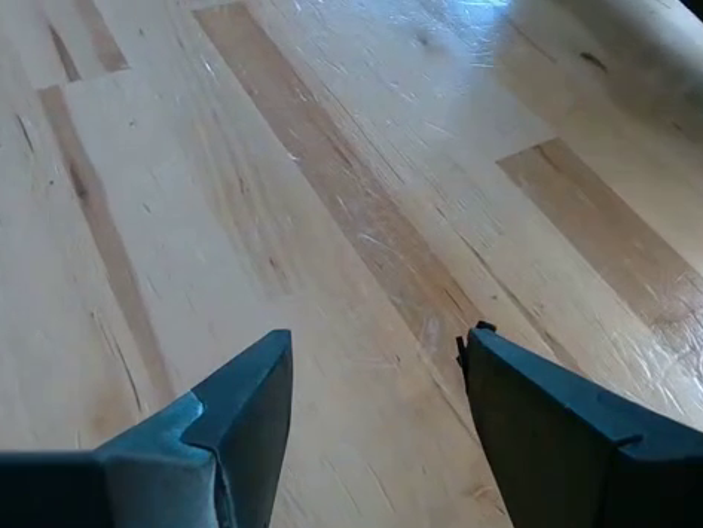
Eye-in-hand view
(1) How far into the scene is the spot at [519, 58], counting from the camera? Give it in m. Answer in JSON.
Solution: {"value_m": 0.279}
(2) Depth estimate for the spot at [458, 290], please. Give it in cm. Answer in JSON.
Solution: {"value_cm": 19.1}
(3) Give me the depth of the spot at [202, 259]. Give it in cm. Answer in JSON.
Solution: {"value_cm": 18.1}
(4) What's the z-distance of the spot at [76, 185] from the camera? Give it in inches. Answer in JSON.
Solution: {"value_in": 7.5}
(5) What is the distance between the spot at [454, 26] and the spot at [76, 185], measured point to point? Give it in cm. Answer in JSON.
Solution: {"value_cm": 22.6}
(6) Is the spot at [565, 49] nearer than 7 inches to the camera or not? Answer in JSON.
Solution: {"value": false}
